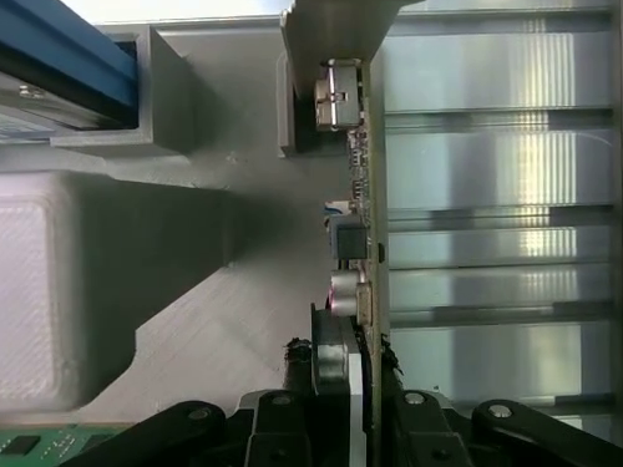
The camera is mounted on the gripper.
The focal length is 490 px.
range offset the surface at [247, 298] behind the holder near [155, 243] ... 10.9 centimeters
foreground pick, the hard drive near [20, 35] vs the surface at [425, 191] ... the hard drive near [20, 35]
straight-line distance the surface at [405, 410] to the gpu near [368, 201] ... 4.9 centimeters
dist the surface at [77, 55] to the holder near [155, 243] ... 6.2 centimeters
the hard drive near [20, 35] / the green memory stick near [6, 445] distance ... 16.2 centimeters
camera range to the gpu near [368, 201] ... 12.2 centimeters
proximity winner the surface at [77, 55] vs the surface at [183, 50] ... the surface at [77, 55]
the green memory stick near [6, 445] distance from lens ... 18.9 centimeters
